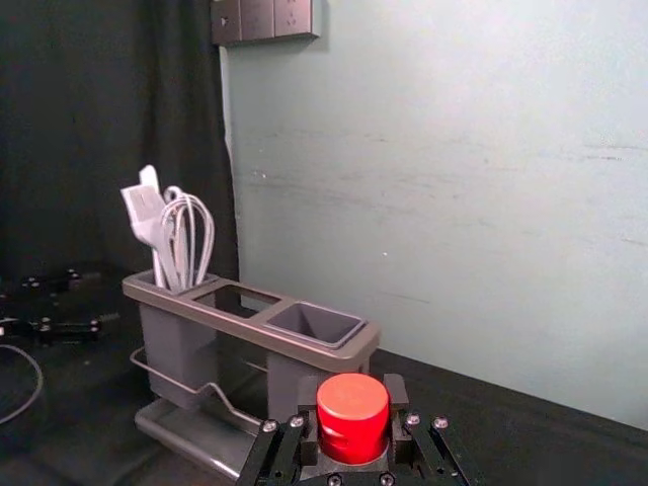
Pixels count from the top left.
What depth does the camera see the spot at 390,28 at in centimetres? 73.6
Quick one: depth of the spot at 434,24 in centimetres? 69.8
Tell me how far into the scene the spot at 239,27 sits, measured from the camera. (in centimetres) 85.6
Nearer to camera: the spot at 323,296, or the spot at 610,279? spot at 610,279
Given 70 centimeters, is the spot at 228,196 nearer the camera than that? nope
